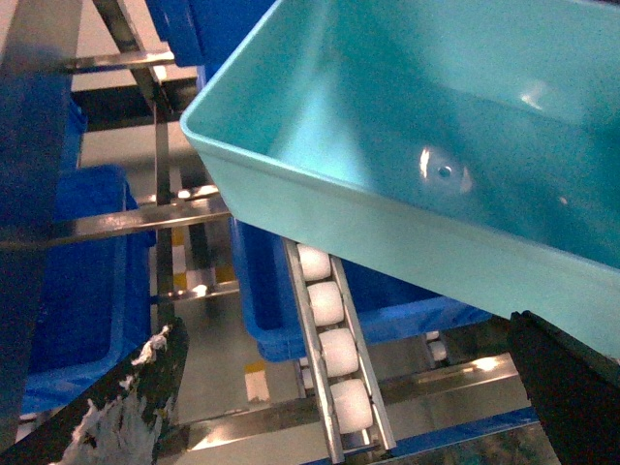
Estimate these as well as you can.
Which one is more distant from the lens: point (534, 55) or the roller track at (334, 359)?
Point (534, 55)
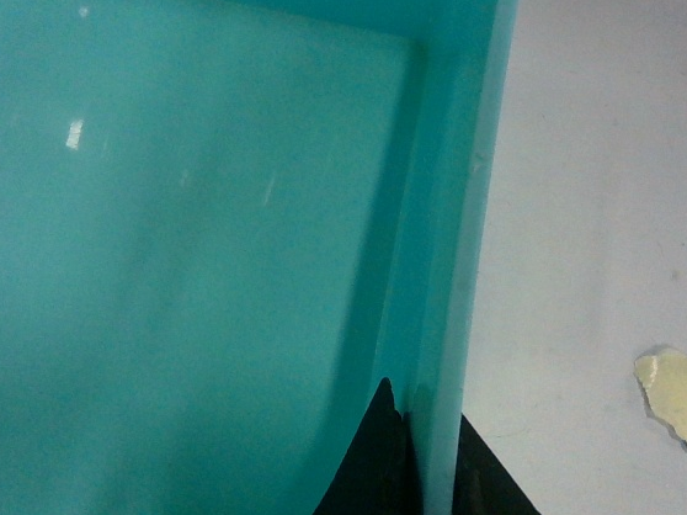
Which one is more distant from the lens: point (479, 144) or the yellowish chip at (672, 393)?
The yellowish chip at (672, 393)
